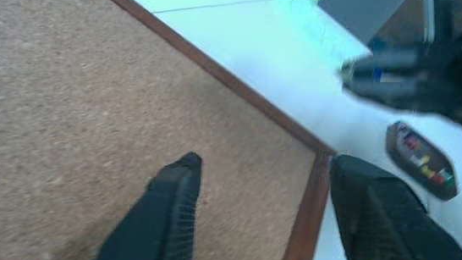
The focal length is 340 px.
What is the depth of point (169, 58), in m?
0.259
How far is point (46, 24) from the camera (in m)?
0.214
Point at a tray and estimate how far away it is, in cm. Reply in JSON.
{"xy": [422, 161], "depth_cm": 37.2}
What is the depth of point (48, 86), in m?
0.184
